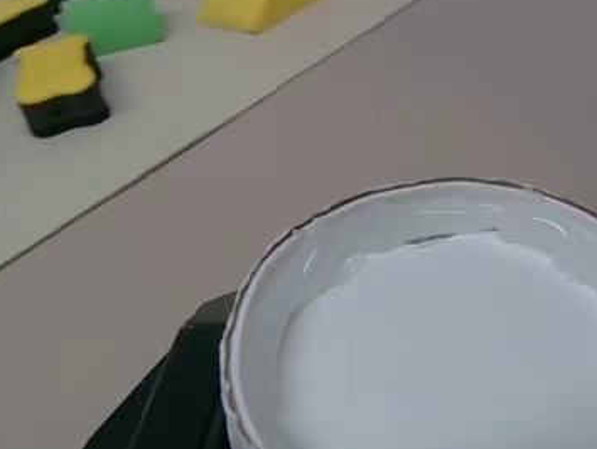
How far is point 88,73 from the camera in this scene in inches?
12.45

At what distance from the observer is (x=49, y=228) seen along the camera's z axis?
0.843ft

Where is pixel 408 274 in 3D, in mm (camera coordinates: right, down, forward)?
(13, 6, 75)

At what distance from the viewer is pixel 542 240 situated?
0.074 meters

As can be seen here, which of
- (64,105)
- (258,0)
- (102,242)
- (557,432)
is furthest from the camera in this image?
(258,0)

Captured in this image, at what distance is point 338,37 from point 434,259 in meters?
0.298

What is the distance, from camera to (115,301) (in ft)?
0.714

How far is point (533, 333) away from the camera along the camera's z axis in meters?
0.068

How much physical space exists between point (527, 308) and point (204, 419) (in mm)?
36

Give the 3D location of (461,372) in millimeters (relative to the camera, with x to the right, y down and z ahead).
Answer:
(17, 15, 66)

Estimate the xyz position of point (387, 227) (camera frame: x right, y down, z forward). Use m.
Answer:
(0.010, 0.000, 0.078)

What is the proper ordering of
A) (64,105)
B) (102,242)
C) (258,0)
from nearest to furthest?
1. (102,242)
2. (64,105)
3. (258,0)

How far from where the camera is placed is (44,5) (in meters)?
0.411

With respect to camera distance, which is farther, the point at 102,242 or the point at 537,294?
the point at 102,242

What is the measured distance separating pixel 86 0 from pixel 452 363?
370 millimetres

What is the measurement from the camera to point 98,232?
0.822ft

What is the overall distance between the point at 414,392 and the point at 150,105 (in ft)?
0.921

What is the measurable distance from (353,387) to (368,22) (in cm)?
32.6

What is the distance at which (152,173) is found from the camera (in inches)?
10.91

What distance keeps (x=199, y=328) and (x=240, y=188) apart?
7.10 inches

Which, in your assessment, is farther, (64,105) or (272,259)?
(64,105)

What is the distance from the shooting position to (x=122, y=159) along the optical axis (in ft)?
0.946
